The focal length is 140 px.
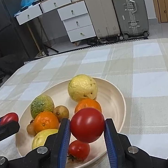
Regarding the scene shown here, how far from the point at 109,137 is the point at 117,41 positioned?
1611mm

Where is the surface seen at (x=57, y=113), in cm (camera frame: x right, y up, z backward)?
(-4.4, -5.0, -23.1)

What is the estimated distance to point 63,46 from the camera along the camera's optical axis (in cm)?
204.9

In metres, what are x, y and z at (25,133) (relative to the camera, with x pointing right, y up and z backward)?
(-0.108, -0.090, -0.236)

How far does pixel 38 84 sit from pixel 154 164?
380mm

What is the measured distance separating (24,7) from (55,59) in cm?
164.0

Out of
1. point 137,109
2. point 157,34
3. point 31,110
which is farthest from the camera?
point 157,34

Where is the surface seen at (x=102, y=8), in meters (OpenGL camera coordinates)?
(0.200, 0.838, -1.412)

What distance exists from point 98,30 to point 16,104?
147.3 centimetres

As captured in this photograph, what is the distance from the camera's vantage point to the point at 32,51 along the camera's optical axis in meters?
2.054

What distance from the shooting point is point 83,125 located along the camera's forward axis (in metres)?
0.111

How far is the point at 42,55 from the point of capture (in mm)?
2047

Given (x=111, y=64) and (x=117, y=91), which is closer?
(x=117, y=91)

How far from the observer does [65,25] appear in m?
1.646

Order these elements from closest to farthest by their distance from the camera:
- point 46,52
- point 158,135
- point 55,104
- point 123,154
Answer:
point 123,154, point 158,135, point 55,104, point 46,52

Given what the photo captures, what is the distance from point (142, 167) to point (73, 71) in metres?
0.347

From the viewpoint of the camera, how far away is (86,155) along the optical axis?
165 millimetres

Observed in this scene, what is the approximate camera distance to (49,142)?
88mm

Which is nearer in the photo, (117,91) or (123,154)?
(123,154)

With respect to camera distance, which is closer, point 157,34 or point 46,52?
point 157,34

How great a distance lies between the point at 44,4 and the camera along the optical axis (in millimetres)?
1491

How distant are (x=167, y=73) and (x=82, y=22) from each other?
1.507 metres

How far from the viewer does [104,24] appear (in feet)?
5.037
